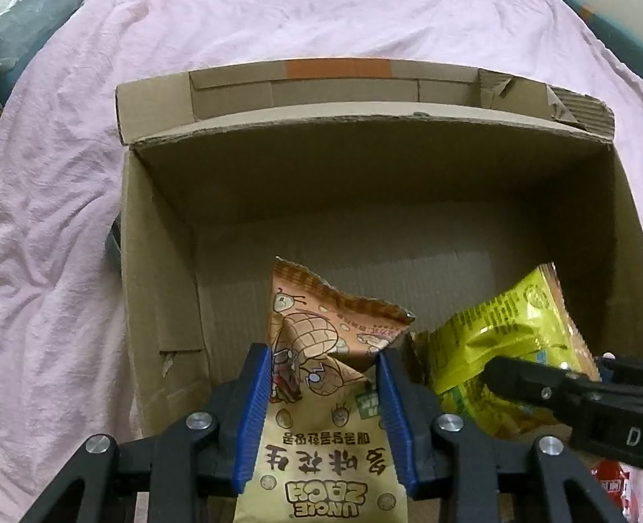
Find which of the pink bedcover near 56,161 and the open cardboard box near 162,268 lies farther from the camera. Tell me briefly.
The pink bedcover, by depth.
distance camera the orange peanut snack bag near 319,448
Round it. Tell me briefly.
4in from the camera.
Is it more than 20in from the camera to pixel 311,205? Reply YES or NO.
NO
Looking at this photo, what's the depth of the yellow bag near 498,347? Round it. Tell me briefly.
Depth: 6in.
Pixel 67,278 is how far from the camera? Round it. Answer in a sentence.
It's 9in away.
